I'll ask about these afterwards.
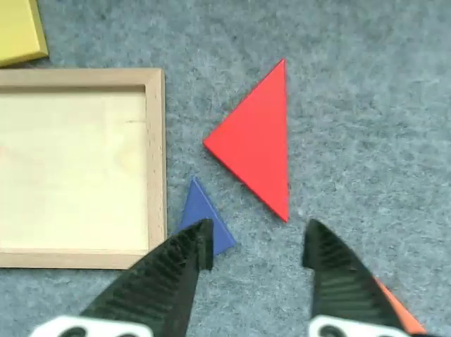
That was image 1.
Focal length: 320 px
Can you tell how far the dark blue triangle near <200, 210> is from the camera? 0.190 m
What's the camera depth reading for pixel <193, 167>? 0.197 m
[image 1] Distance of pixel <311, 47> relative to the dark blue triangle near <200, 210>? 0.118 m
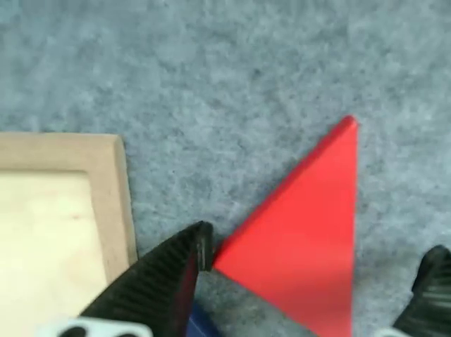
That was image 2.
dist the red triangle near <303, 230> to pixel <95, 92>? 0.081 m
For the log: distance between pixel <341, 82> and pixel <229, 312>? 0.099 m
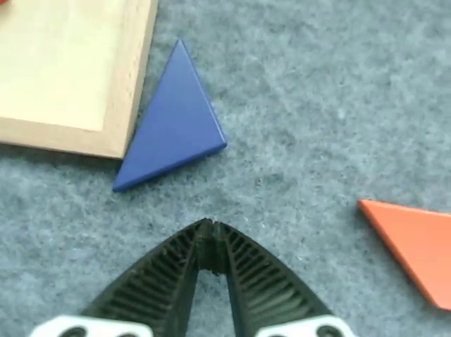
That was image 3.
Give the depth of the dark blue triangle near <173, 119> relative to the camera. 0.124 m
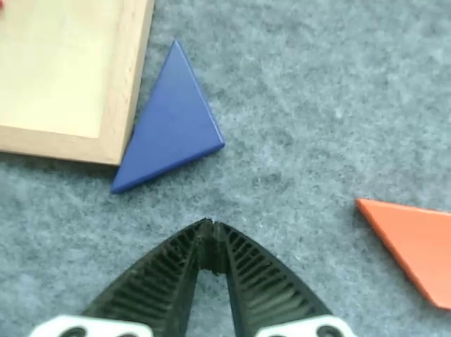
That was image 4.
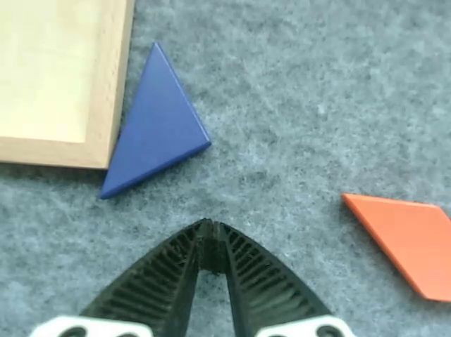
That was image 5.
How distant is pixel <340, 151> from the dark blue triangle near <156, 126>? 0.075 m
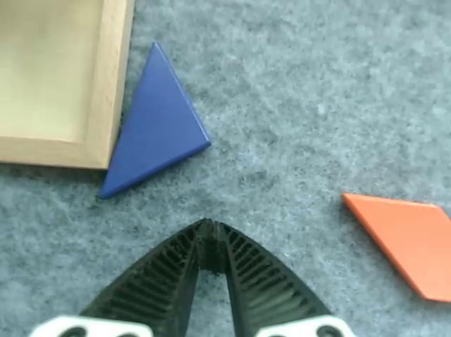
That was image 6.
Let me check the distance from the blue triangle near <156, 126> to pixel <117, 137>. 0.018 m
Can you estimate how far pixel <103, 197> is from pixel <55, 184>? 0.023 m
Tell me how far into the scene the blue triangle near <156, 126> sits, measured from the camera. 0.123 m
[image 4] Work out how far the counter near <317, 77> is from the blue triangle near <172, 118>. 0.064 m
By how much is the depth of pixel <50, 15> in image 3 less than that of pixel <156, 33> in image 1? 0.060 m
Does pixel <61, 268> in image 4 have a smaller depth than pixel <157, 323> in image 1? No
